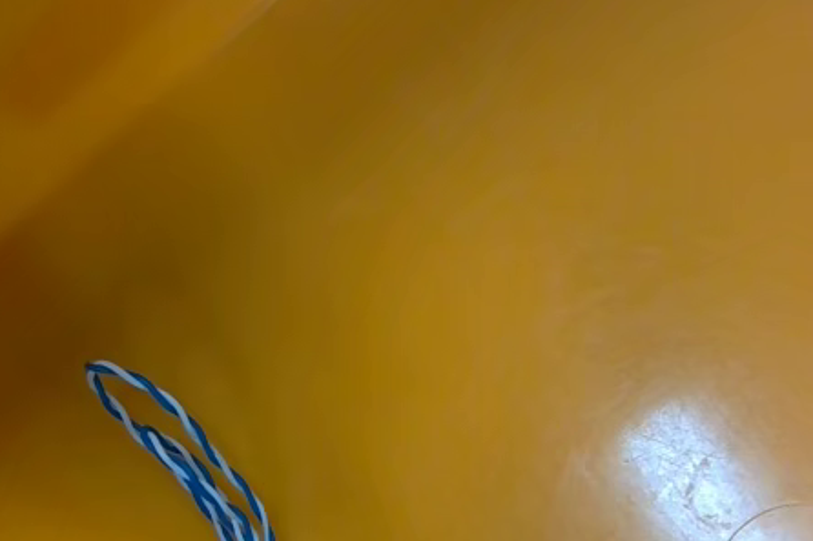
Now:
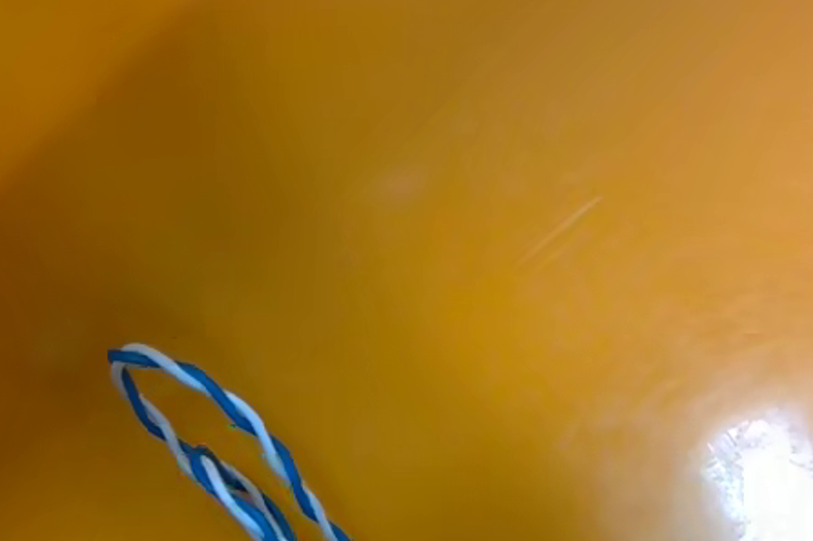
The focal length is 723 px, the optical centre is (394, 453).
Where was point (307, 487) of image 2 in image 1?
[214, 447]
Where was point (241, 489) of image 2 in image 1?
[176, 451]
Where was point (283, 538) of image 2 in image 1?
[200, 484]
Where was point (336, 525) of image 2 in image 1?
[235, 471]
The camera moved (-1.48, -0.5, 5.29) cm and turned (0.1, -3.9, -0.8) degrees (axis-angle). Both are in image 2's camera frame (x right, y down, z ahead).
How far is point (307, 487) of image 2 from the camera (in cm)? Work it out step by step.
In image 1: (214, 447)
Lens distortion: small
With the camera's turn undone = (214, 447) rotated by (-0.1, 3.9, 0.8) degrees = (266, 446)
Disparity in x = 266 - 307 = -41 px
Pixels from centre = 266 - 394 = -128 px
Depth = (focal length · move right - pixels from centre · move ahead) / disparity = (723 · (-1.48) - (-128) · 5.29) / (-41) = (-1070.04 - (-677.12)) / (-41) = -392.92 / (-41) = 9.6 cm
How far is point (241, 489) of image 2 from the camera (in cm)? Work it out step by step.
In image 1: (176, 451)
Lens distortion: small
With the camera's turn undone = (176, 451) rotated by (-0.1, 3.9, 0.8) degrees = (229, 450)
Disparity in y = 450 - 489 = -39 px
Pixels from centre = 450 - 453 = -3 px
Depth = (focal length · move down - pixels from centre · move ahead) / disparity = (723 · (-0.5) - (-3) · 5.29) / (-39) = (-361.5 - (-15.87)) / (-39) = -345.63 / (-39) = 8.9 cm
